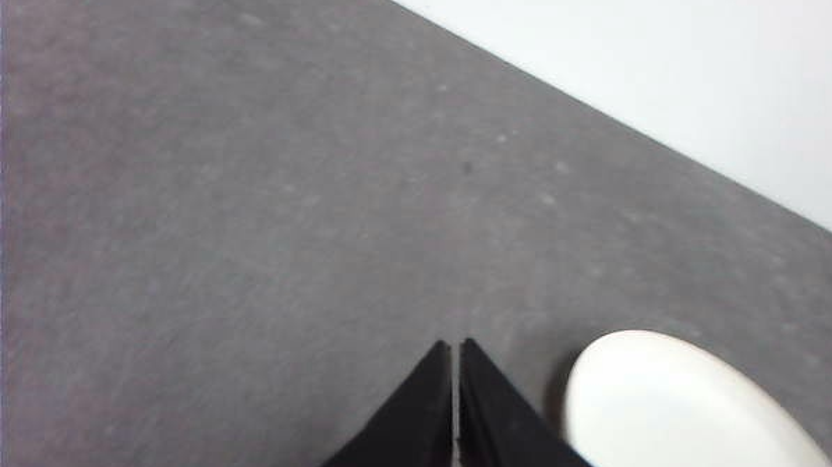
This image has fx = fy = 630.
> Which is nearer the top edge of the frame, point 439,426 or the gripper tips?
The gripper tips are nearer the top of the frame than point 439,426.
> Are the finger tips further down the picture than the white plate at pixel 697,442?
No.
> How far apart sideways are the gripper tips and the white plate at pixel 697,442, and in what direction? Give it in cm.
Approximately 14.3 cm right.
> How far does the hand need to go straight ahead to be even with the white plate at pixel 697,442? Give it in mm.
I'd say 201 mm.
